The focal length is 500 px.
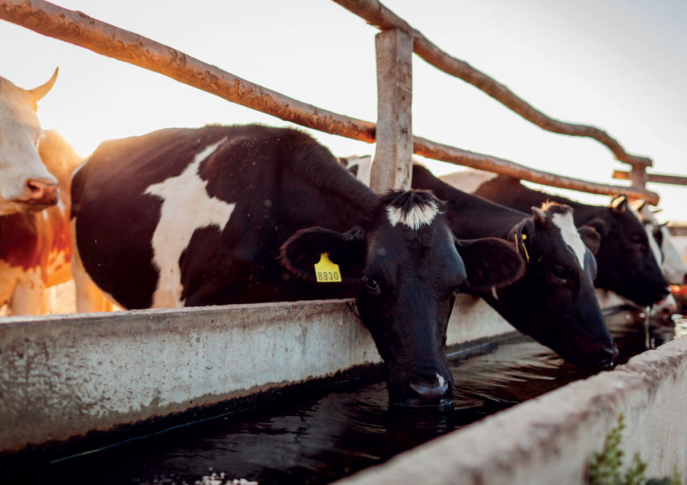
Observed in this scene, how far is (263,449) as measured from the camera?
1787 mm

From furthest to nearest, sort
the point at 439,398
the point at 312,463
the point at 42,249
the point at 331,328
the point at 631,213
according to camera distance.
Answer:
the point at 631,213 → the point at 42,249 → the point at 331,328 → the point at 439,398 → the point at 312,463

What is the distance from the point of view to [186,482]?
1.52 meters

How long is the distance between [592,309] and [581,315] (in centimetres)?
8

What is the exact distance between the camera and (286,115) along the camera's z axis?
3.50 metres

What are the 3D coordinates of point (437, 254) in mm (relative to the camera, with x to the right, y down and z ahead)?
(456, 57, 2453)

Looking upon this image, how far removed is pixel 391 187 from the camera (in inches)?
149

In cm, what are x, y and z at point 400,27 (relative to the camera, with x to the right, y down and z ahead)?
(43, -164, 383)

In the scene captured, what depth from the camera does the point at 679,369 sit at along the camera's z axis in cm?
148

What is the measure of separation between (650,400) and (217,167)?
9.77 feet

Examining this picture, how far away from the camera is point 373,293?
2479mm

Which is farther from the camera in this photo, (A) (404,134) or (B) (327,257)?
(A) (404,134)

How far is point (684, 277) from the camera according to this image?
7.02 meters

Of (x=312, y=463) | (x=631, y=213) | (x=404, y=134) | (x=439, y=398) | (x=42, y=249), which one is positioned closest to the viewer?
(x=312, y=463)

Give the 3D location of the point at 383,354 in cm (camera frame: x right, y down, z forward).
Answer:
(19, 54, 244)

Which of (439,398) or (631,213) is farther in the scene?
(631,213)

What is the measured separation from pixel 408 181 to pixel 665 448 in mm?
2796

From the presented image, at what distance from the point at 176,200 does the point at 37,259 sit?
1.75m

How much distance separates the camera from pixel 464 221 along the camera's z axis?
162 inches

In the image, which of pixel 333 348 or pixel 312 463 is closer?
pixel 312 463

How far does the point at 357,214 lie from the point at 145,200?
1868 mm

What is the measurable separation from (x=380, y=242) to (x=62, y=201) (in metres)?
4.27

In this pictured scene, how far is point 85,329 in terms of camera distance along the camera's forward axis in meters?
1.72
